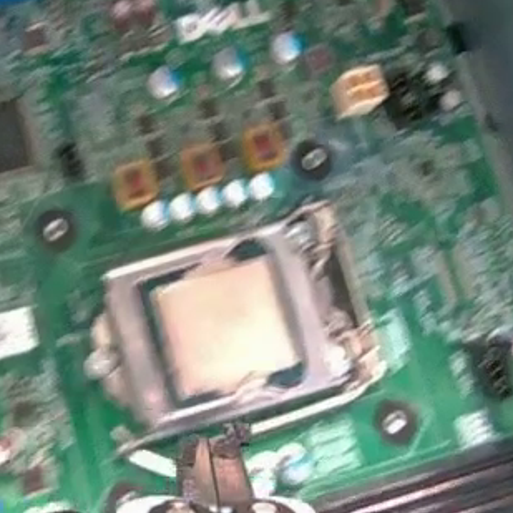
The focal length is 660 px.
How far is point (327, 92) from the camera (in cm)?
18.9
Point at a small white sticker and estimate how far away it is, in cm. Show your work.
Position in the image: (5, 332)
Opposite edges: (3, 313), (12, 355)
Size in the image = sqrt((12 - 3)^2 + (355 - 313)^2) = 43 px
Actual size ≈ 1.2 cm
Distance = focal length * actual size / size in the image = 660 * 1.2 / 43 = 18.4 cm
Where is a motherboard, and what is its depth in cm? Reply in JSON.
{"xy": [123, 213], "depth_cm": 18.3}
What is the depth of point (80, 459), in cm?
17.4
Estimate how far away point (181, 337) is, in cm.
17.3
